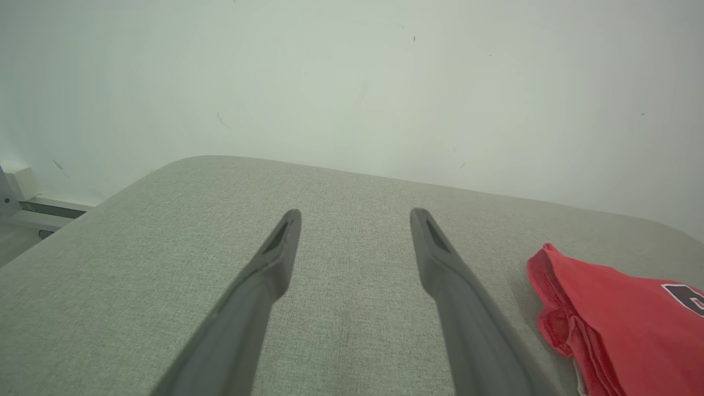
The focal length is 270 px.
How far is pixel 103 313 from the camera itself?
0.645 feet

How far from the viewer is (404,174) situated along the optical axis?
666 mm

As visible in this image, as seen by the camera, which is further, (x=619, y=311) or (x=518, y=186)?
(x=518, y=186)

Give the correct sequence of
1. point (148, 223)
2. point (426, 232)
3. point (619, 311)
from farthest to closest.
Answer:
point (148, 223), point (619, 311), point (426, 232)

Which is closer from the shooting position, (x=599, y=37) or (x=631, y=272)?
(x=631, y=272)

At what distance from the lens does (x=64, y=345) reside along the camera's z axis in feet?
0.57

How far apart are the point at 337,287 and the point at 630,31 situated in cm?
78.5

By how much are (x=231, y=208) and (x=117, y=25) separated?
535 mm

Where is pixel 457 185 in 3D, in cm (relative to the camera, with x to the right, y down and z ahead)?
(27.0, -6.4, 68.0)

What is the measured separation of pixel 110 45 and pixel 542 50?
0.91 m

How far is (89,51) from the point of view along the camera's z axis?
52.8 centimetres

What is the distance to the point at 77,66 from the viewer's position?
54.1 cm

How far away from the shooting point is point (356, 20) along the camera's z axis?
0.51 meters

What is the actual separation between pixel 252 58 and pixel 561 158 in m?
0.76

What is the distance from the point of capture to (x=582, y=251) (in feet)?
1.13

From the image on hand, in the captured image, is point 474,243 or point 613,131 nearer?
point 474,243

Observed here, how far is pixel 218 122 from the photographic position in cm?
60.7

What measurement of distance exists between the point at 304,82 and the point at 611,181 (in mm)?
813

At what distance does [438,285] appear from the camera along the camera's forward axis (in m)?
0.08

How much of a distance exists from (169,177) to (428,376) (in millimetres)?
426

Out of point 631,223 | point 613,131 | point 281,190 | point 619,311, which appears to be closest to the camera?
point 619,311

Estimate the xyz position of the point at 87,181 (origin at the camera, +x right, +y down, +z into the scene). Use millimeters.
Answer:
(-713, -76, 675)

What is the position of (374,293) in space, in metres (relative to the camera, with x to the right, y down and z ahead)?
(0.020, 0.076, 0.240)
